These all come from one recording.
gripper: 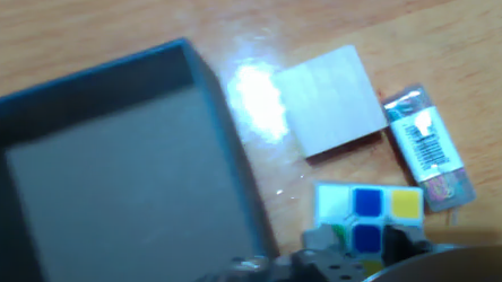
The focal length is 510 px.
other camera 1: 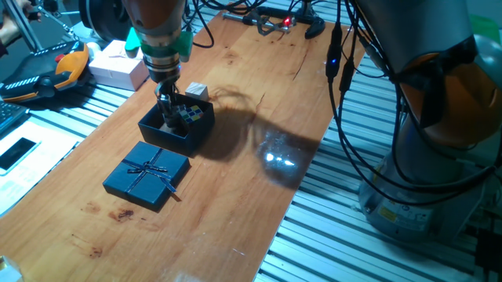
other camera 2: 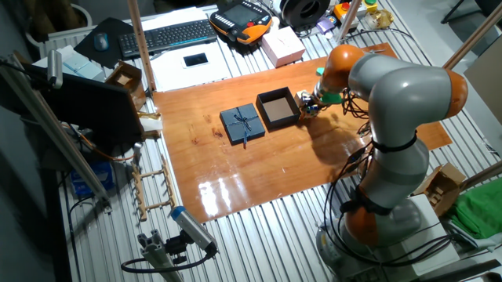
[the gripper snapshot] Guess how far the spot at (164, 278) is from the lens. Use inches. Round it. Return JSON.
{"result_in": 15}

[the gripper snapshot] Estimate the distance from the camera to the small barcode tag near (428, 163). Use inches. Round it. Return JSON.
{"result_in": 13}

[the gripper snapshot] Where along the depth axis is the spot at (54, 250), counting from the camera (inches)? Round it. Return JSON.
{"result_in": 15}

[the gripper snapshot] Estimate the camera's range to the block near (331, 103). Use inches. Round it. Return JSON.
{"result_in": 13}

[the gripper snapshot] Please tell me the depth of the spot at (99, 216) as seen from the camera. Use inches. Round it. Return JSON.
{"result_in": 15}

